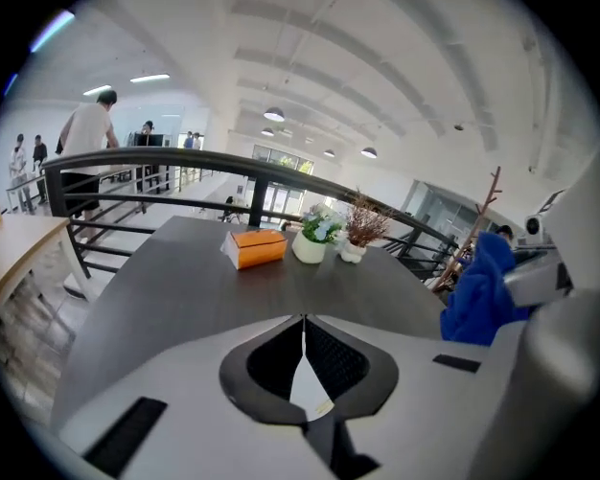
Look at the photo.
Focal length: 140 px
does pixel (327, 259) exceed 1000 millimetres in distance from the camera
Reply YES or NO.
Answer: NO.
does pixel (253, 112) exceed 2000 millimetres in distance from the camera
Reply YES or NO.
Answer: YES.
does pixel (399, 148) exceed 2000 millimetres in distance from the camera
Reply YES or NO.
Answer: YES.
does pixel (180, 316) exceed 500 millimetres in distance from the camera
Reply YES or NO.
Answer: NO.
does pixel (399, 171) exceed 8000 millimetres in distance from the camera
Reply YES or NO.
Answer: NO.
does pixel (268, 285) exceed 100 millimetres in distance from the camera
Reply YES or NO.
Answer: YES.
